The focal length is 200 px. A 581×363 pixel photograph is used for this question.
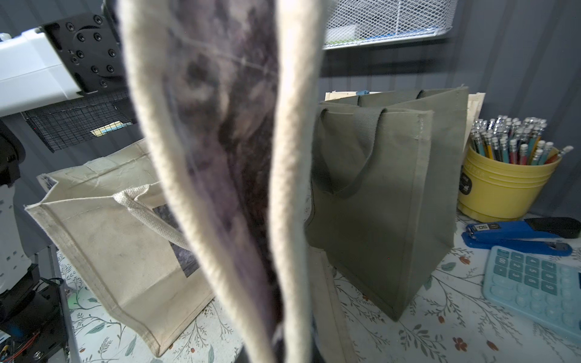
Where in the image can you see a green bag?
(387, 194)

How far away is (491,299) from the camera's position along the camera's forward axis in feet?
1.046

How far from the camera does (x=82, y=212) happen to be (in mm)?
231

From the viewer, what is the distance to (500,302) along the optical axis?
0.312 m

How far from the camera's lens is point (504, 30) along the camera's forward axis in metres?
0.353

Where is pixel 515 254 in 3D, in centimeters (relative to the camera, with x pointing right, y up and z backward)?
(41.3, -12.6, -35.8)

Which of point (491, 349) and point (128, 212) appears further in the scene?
point (491, 349)

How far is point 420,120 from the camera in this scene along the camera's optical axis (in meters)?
0.221

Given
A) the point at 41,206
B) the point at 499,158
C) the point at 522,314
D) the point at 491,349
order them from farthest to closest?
1. the point at 499,158
2. the point at 522,314
3. the point at 491,349
4. the point at 41,206

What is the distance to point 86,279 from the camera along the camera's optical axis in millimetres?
245

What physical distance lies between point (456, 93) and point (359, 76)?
31.6 cm

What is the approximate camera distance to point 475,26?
1.219 ft

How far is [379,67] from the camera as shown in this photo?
500 mm

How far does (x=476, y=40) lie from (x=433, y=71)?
7.3cm

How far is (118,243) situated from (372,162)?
351mm

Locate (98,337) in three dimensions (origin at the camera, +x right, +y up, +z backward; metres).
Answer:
(-0.350, -0.285, -0.387)

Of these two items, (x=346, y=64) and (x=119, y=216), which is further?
(x=346, y=64)

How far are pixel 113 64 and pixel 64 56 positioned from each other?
0.144 feet
